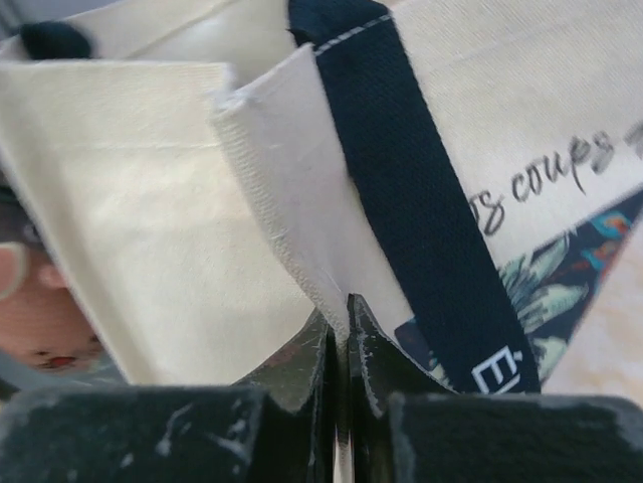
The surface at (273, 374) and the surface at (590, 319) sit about 307 mm from each other.
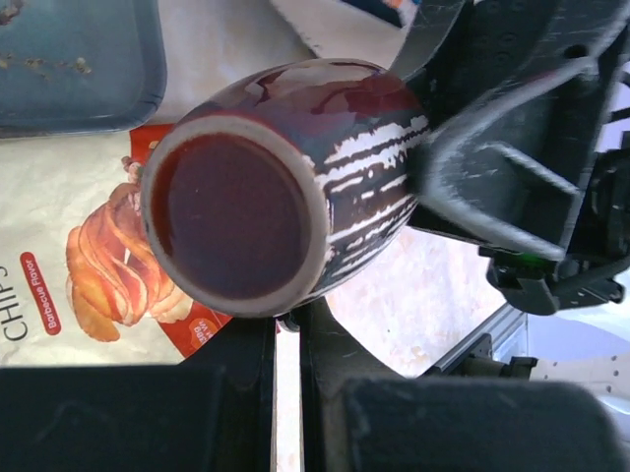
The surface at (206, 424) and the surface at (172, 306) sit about 301 mm from each other.
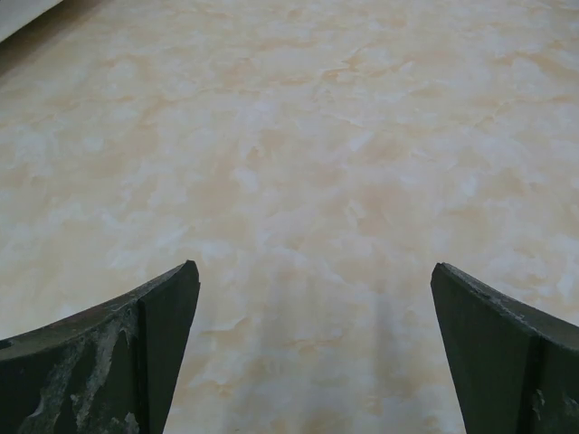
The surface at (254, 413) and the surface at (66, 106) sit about 293 mm from each other.
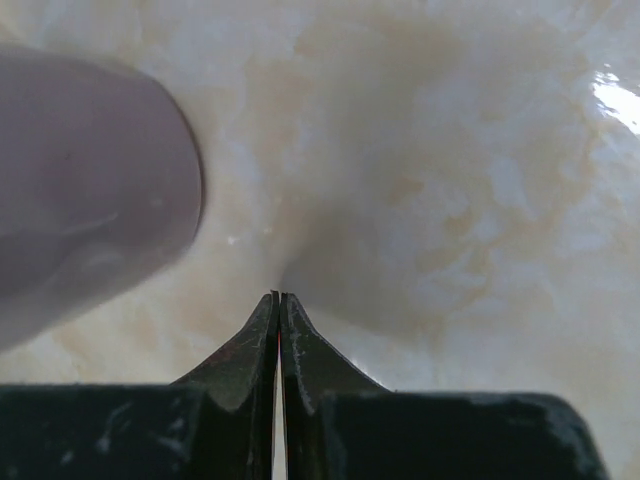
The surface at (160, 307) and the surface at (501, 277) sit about 135 mm from each other.
